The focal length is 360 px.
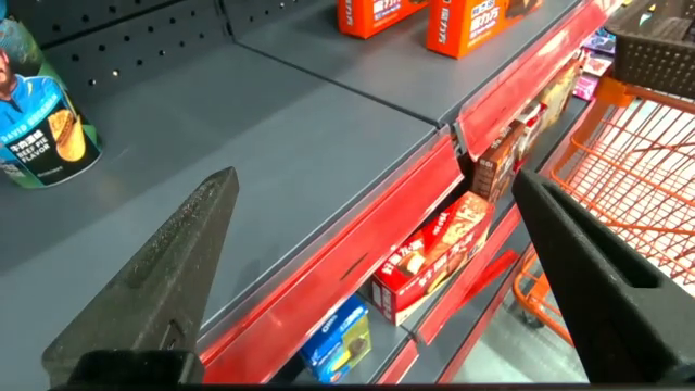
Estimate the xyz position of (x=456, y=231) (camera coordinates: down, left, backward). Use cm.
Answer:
(5.3, -16.9, -55.7)

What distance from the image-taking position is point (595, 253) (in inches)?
3.41

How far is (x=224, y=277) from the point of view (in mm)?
185

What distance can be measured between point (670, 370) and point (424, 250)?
0.482m

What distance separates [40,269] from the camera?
0.197 m

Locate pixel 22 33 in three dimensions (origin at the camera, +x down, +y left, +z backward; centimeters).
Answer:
(-9.4, 18.7, -20.3)

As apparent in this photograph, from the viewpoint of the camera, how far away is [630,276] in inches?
3.22

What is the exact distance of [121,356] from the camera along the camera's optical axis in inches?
2.51

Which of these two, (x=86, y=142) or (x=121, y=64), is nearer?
(x=86, y=142)

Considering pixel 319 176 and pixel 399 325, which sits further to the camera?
pixel 399 325

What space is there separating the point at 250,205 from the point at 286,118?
3.47 inches

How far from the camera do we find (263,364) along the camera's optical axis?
0.186m

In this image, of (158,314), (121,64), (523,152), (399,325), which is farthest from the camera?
(523,152)

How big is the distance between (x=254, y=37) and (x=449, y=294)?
492 mm

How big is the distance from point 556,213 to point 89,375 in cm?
11.3

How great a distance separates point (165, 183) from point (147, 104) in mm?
107

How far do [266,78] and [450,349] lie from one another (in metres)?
0.634

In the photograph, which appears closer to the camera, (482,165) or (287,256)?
(287,256)

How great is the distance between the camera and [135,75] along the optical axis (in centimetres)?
32.5

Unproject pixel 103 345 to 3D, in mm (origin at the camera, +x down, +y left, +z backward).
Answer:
(28, 46, -66)

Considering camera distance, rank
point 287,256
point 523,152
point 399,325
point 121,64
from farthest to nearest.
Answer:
point 523,152
point 399,325
point 121,64
point 287,256

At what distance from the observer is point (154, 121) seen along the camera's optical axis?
0.286m

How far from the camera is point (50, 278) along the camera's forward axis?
192 mm
